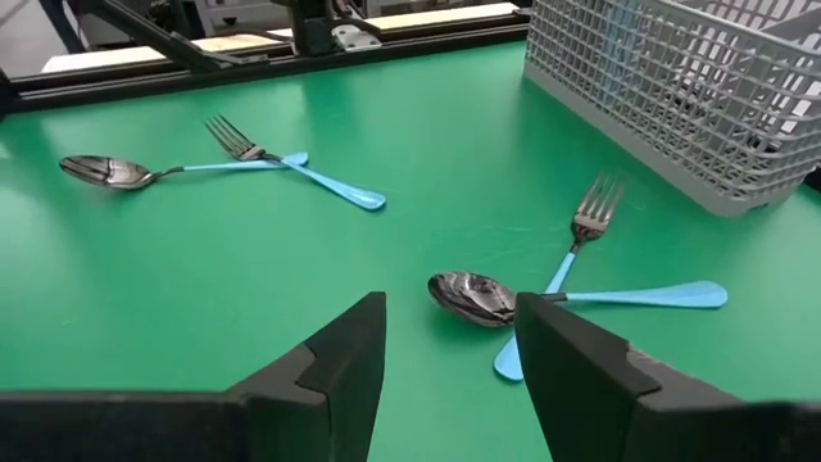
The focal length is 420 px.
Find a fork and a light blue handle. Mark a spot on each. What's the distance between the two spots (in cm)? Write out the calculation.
Fork: at (244, 149), depth ≈ 40.0 cm
Light blue handle: at (702, 294), depth ≈ 27.8 cm
Gap across the image ≈ 37.9 cm
Depth gap = 40.0 - 27.8 = 12.2 cm
Straight-line distance = sqrt(gap across the image^2 + depth gap^2) = sqrt(37.9^2 + 12.2^2) = 39.8 cm
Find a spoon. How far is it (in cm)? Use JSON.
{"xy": [468, 294], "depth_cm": 25.3}
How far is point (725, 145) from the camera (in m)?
0.316
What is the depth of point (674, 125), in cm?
34.8
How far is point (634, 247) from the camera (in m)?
0.312
